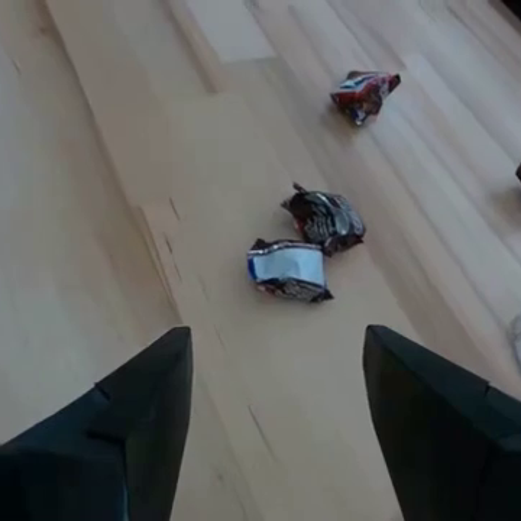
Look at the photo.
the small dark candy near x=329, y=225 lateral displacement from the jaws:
Right by 41 mm
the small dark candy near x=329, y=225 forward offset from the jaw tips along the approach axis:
127 mm
